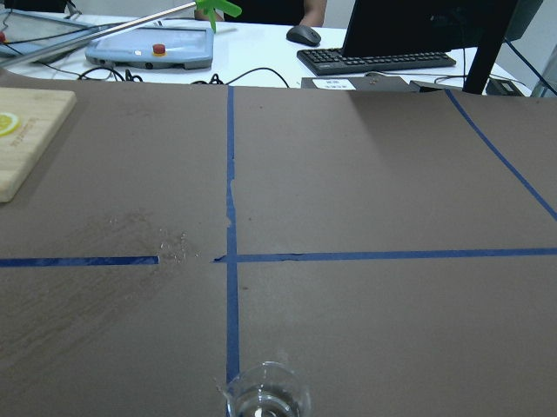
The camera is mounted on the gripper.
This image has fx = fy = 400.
The range from the camera to the spot at pixel [11, 124] is 510 mm.
The range from the camera to the spot at pixel [341, 194] is 496 mm.
The range from the camera to the spot at pixel [239, 35] is 1194 mm.
The range from the camera to the spot at pixel [22, 227] is 407 mm.
The range from the camera to the spot at pixel [285, 241] is 425 mm.
The range from the camera to the spot at pixel [178, 23] is 1137 mm.
From the lens, the spot at pixel [361, 52] is about 756 mm away.
A straight line from the spot at pixel [361, 52] to the spot at pixel [11, 124] would be 583 mm long.
